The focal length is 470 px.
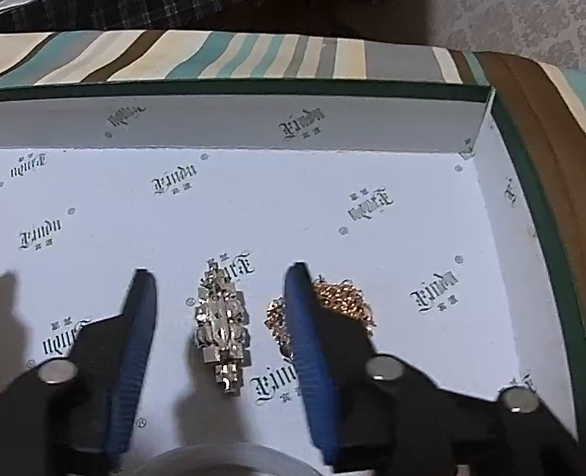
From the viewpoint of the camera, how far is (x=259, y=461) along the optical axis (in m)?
0.121

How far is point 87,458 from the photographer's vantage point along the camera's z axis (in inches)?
2.37

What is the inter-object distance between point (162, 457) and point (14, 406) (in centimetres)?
6.5

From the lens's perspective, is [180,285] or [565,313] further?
[180,285]

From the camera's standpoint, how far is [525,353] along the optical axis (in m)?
0.137

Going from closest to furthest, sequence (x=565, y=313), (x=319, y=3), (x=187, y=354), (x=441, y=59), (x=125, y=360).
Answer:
(x=125, y=360) → (x=565, y=313) → (x=187, y=354) → (x=441, y=59) → (x=319, y=3)

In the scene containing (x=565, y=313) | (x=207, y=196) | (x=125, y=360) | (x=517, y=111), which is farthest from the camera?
(x=517, y=111)

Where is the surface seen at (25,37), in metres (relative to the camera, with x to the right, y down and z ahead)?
(-0.207, -0.153, 0.294)

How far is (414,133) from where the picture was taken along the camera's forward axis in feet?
0.599

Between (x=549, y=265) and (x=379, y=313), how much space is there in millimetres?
57

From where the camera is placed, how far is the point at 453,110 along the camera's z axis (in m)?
0.172

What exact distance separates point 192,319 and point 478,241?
0.351 feet

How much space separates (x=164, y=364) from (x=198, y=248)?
1.76 inches

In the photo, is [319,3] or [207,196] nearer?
[207,196]

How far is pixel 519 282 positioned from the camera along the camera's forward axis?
146mm

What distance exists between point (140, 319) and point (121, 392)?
0.071 feet

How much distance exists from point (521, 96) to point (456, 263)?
0.130 meters

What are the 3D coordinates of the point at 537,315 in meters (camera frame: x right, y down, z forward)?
(0.078, 0.027, 0.133)

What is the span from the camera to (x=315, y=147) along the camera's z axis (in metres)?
0.190

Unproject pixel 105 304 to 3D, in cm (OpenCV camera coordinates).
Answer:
(-6.4, 2.4, 15.0)

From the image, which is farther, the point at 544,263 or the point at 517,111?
the point at 517,111

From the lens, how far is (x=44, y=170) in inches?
7.23

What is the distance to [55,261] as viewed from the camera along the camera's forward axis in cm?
15.9
